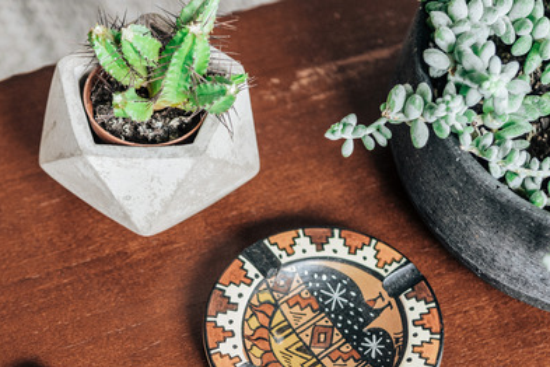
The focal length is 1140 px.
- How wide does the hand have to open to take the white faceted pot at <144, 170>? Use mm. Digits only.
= 107
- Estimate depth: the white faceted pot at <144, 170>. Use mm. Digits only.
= 555
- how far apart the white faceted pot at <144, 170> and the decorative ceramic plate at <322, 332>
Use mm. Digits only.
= 122
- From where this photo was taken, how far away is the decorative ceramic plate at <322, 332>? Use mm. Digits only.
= 581
